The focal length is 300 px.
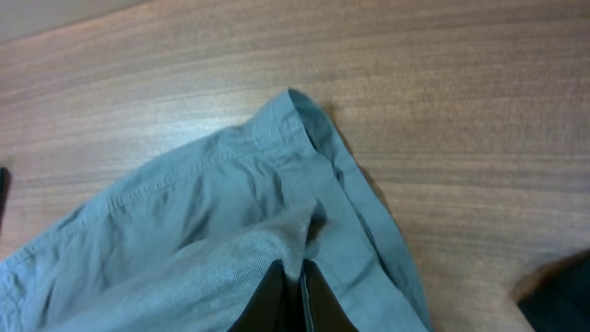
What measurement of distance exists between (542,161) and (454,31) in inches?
4.74

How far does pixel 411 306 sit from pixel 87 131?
42.9cm

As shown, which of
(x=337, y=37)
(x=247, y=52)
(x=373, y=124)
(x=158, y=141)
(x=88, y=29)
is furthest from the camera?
(x=88, y=29)

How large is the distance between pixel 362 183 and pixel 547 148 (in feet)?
0.429

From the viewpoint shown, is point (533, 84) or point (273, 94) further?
point (273, 94)

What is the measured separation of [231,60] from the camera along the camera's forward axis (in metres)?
0.323

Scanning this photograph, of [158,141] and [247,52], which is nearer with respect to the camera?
[247,52]

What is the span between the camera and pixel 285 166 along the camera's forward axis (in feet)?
0.879

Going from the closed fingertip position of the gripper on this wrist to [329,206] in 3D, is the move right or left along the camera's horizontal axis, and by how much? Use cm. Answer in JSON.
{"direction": "right", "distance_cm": 3.1}

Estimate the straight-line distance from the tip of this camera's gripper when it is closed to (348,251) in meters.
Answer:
0.147

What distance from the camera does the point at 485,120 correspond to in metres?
0.227

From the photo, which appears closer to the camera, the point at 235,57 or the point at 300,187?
the point at 300,187

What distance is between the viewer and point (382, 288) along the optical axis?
0.219 m

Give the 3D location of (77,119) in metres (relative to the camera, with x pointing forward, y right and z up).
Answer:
(0.407, -0.294, 0.063)

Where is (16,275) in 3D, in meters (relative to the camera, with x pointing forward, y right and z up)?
(0.393, -0.365, -0.146)

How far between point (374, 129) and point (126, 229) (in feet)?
0.937

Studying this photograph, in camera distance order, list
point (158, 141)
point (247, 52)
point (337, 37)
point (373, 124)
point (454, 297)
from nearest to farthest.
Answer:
1. point (454, 297)
2. point (373, 124)
3. point (337, 37)
4. point (247, 52)
5. point (158, 141)

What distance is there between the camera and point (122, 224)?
335mm

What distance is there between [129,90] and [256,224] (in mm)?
252

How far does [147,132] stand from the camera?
0.355m

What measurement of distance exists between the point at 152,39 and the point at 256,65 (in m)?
0.162

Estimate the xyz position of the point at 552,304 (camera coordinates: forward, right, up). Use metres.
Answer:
(0.192, 0.168, -0.090)

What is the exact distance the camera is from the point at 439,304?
0.221 meters

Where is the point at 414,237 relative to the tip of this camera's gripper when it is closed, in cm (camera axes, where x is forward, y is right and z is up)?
(13.9, 9.6, -2.2)

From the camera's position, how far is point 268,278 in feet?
0.250

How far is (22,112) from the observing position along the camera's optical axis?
458mm

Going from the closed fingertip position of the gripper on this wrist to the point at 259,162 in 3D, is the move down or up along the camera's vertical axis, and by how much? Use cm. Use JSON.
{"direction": "up", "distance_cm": 3.7}
